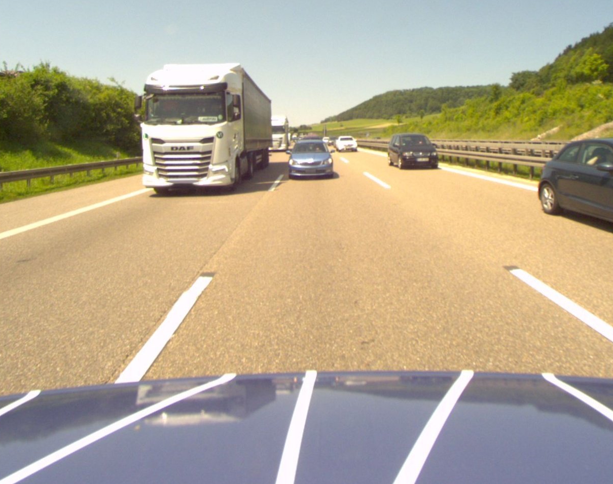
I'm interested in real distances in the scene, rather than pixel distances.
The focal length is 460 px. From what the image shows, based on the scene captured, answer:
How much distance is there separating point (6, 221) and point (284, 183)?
8.63m

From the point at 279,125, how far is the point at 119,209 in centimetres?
3996

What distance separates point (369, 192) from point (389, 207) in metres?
2.73

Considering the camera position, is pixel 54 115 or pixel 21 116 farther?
pixel 54 115

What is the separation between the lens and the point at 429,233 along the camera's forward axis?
7904 millimetres

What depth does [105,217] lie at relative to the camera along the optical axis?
10.4m

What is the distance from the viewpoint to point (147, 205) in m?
12.1

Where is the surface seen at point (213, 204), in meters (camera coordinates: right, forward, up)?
(-2.39, 11.92, 0.99)

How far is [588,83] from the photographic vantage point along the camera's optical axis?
6309 cm

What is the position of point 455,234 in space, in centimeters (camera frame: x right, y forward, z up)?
(249, 782, 16)

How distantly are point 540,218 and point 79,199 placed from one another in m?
12.3

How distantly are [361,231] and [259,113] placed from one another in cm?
1357

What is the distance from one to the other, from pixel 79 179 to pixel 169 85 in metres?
8.05

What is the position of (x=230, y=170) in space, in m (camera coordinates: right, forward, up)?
(-2.13, 12.92, 2.05)

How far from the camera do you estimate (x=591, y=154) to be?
281 inches

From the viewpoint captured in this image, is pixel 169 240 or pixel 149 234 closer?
pixel 169 240

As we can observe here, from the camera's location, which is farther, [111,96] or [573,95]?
[573,95]

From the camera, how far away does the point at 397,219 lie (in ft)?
30.1

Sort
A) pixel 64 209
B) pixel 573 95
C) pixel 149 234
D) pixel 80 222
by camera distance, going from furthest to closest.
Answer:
1. pixel 573 95
2. pixel 64 209
3. pixel 80 222
4. pixel 149 234

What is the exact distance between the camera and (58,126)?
2426 cm

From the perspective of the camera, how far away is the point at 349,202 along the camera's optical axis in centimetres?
1156

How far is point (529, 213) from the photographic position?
9.18 metres

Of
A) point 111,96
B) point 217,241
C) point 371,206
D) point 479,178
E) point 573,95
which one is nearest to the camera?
point 217,241
